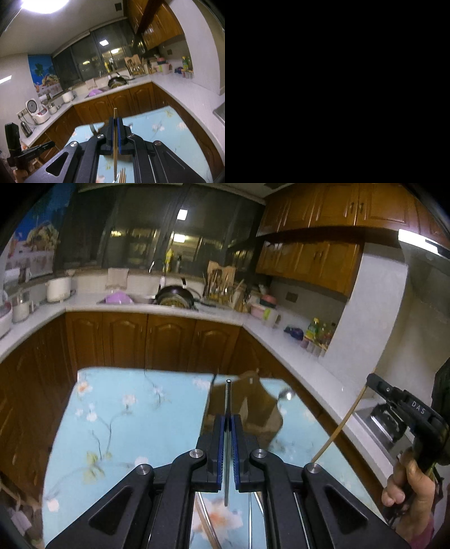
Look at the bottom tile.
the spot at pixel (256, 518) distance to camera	0.25 m
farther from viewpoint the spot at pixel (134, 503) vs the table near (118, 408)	the table near (118, 408)
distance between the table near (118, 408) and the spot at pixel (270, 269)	1.77 m
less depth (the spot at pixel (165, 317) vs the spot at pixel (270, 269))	the spot at pixel (165, 317)
